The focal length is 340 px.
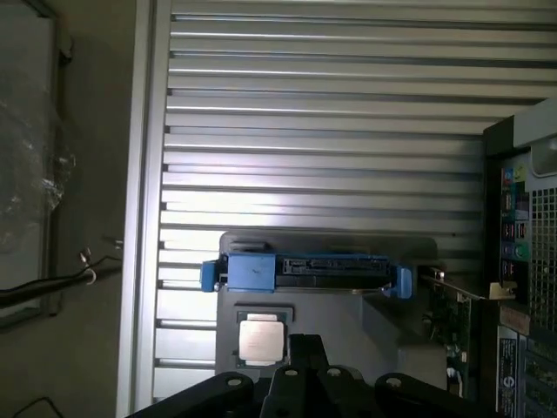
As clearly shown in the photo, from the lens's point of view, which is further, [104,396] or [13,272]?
[104,396]

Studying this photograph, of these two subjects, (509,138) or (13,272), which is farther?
(13,272)

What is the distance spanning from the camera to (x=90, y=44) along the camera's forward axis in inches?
48.36

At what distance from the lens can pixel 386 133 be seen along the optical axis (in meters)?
0.348

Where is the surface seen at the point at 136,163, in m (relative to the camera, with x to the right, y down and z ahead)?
(-0.146, -0.051, 0.352)

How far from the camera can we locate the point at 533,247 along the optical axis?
11.04 inches

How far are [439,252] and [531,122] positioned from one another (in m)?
0.139

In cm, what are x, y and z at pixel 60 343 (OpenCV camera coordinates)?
(-75.7, 45.4, 117.9)

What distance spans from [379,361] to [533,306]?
13.9 centimetres

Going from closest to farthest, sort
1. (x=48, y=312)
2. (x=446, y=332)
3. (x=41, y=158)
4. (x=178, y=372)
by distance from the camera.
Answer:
(x=446, y=332)
(x=178, y=372)
(x=41, y=158)
(x=48, y=312)

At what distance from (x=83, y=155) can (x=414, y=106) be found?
119.1cm

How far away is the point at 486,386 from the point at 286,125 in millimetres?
318

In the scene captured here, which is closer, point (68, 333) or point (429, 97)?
point (429, 97)

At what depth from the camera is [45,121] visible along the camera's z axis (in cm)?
108.0

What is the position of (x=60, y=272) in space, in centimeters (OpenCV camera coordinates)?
(-75.8, 20.6, 118.2)

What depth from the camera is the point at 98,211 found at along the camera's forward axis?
1.185 meters

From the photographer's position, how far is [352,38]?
353 millimetres

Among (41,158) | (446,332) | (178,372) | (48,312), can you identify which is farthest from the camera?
(48,312)

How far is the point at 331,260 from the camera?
0.192 metres

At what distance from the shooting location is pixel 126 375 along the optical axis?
0.341 meters

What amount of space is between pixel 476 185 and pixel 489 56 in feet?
0.443

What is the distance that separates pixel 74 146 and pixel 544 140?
4.355 ft

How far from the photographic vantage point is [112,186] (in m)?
1.186
